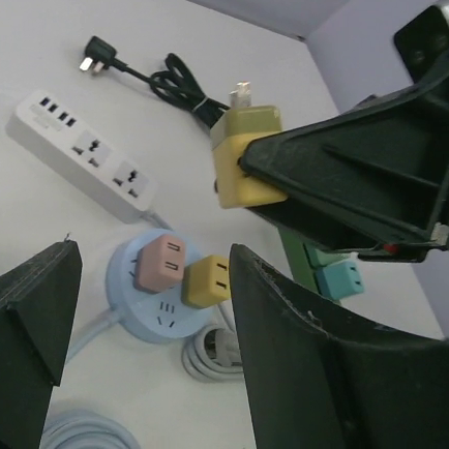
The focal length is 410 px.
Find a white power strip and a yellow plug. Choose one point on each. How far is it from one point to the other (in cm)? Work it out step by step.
White power strip: at (43, 127), depth ≈ 37.7 cm
Yellow plug: at (207, 275), depth ≈ 36.4 cm
Offset in the image plane ≈ 20.3 cm
Depth offset = 37.7 - 36.4 = 1.3 cm
Distance = √(offset in the image plane² + depth offset²) = √(20.3² + 1.3²) = 20.3 cm
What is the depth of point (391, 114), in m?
0.175
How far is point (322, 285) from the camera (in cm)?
50.7
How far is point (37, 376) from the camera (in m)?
0.104
